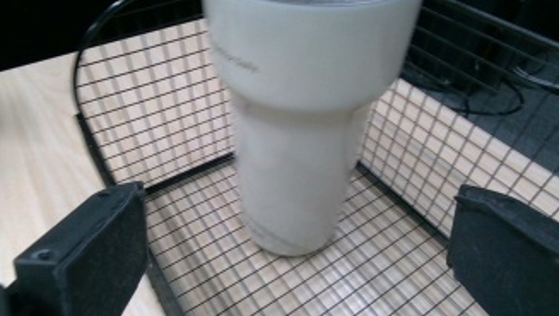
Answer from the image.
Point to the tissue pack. I can't find the tissue pack in this picture.
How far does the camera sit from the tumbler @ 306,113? Looks like 0.167 metres.
